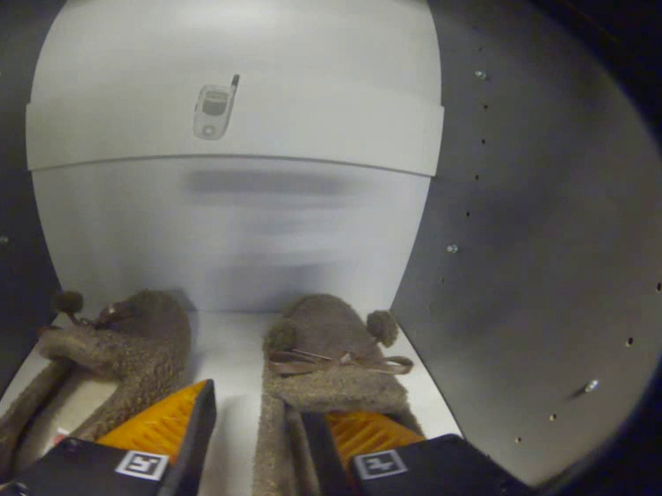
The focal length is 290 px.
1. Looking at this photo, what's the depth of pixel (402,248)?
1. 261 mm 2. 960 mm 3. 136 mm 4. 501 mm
1
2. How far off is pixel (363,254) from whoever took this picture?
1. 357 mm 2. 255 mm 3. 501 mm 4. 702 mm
2
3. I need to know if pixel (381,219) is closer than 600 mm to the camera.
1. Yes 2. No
1
